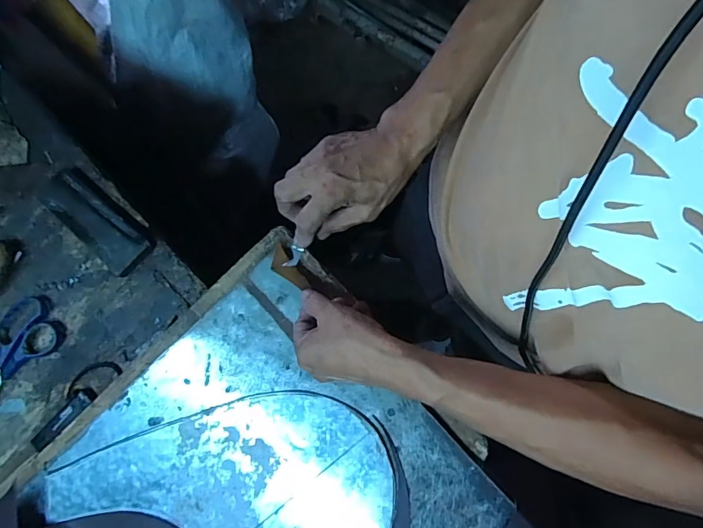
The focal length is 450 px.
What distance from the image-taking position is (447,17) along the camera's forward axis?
56.76 inches

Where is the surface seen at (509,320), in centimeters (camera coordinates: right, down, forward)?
(13.3, 4.7, 38.0)

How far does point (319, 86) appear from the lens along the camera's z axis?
1441mm

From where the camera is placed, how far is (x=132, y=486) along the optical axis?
46.1 centimetres

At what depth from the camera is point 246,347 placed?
470mm

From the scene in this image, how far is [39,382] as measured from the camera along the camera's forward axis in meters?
0.510

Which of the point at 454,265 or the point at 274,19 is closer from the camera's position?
the point at 454,265

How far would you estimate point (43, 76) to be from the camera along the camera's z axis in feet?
2.867

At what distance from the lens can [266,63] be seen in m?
1.434

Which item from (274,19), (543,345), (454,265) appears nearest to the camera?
(543,345)

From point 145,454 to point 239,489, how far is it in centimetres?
10.4

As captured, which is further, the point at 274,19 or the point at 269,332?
the point at 274,19

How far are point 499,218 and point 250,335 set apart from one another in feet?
0.912

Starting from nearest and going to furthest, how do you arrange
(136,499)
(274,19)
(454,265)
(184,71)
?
(454,265)
(136,499)
(184,71)
(274,19)

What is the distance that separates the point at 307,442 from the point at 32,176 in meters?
0.468

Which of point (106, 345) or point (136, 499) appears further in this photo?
point (106, 345)

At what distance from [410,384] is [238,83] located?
0.955 m

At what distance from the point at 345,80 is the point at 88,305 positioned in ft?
3.809

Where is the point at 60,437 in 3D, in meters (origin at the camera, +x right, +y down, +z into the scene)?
(-0.309, 0.184, 0.480)

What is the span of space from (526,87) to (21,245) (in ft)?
1.879

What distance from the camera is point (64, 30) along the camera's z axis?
1059 mm

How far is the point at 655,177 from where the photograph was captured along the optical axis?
20.8cm

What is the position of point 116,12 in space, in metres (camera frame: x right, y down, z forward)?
(-0.454, -0.487, 0.875)
